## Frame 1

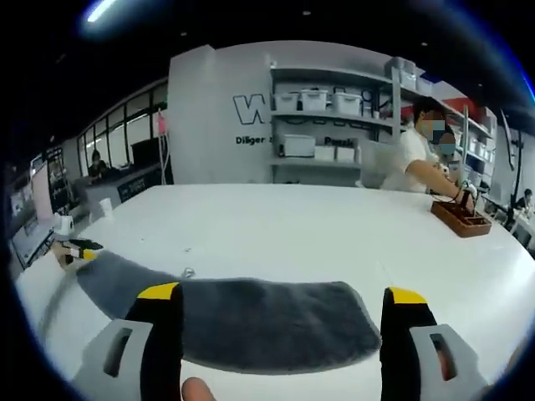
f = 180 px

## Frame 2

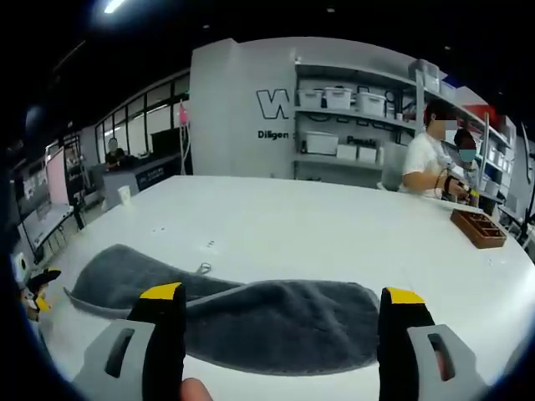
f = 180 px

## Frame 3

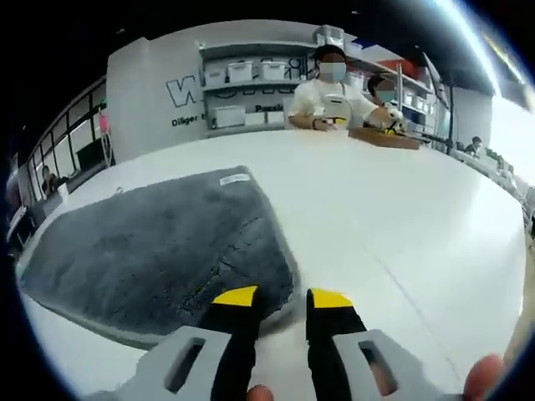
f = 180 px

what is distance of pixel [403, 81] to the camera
199.8 centimetres
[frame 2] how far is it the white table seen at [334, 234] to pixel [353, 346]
32.9 centimetres
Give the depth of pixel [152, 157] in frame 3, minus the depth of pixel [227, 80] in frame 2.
-135.7 centimetres
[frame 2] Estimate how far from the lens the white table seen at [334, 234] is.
48.3 centimetres
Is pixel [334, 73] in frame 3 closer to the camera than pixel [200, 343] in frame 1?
no
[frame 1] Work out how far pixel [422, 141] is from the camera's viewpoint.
80.0 centimetres
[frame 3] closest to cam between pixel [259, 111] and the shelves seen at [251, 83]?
the shelves seen at [251, 83]
